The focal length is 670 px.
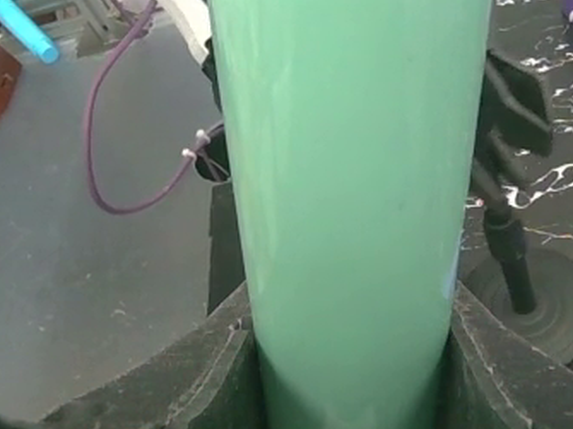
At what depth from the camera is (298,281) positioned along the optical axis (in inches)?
3.52

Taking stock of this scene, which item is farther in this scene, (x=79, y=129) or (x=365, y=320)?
(x=79, y=129)

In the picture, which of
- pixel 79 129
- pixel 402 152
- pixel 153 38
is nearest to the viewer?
pixel 402 152

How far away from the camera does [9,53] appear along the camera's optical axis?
3.146 feet

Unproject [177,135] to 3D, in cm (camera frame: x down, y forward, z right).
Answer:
(-8.9, 77.5, -12.2)

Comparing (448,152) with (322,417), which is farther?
(322,417)

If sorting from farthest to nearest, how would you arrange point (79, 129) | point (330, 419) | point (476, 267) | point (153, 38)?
1. point (153, 38)
2. point (79, 129)
3. point (476, 267)
4. point (330, 419)

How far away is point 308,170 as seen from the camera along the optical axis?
77 millimetres

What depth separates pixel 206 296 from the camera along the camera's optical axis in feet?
2.057

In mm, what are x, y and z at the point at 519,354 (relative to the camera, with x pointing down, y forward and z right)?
(20, 92, 33)

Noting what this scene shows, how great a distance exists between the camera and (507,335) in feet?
0.331

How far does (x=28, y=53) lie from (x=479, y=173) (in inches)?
32.39

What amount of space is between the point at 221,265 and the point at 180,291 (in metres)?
0.044

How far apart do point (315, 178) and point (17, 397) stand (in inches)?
24.79

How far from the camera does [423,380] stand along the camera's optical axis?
0.104 meters

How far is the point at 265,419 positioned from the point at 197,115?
68.9 cm

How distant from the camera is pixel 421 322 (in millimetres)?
95

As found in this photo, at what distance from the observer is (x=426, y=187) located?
0.080 meters

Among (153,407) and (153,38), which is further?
(153,38)

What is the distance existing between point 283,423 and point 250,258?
1.30 inches

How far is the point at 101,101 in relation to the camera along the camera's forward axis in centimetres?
86.1

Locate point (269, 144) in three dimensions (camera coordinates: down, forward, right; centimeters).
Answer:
(-0.8, 7.7, -0.2)

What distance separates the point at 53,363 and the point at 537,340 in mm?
431
